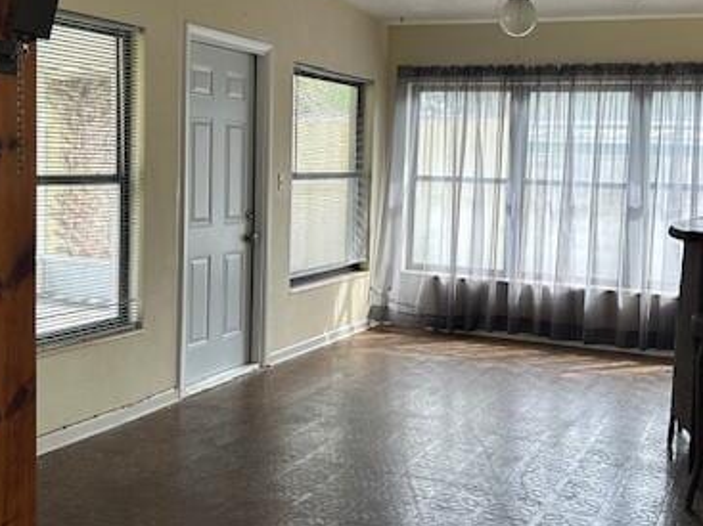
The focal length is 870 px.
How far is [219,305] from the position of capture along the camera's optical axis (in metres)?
5.39

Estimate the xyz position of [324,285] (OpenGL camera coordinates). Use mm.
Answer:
(-195, -168, -6540)

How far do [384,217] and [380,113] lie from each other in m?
0.85

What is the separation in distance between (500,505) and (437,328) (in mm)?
3622

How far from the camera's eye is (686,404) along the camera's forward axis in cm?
407

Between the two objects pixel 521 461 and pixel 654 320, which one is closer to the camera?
pixel 521 461

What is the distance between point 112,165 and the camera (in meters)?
4.43

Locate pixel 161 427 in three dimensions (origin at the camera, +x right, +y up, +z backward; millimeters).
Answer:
(-955, -830, -4529)

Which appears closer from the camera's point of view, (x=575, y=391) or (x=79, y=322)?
(x=79, y=322)

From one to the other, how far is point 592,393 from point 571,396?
18cm

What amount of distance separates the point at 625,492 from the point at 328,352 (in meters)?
2.98

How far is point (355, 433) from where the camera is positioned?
4.51m

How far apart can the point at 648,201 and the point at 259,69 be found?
117 inches

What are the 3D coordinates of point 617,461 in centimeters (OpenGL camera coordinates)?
(126, -94, -411)

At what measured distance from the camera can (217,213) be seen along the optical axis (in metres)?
5.29

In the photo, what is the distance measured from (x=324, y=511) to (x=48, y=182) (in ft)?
6.42

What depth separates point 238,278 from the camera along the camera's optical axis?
5.59 metres

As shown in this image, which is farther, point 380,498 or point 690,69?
point 690,69

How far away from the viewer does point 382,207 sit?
7.23 m

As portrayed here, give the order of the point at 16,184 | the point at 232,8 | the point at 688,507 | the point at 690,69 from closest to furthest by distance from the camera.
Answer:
the point at 16,184, the point at 688,507, the point at 232,8, the point at 690,69

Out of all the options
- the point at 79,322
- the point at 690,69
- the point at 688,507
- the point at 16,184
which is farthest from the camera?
the point at 690,69

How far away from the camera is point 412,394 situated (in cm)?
526

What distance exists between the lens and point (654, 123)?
6.23 m
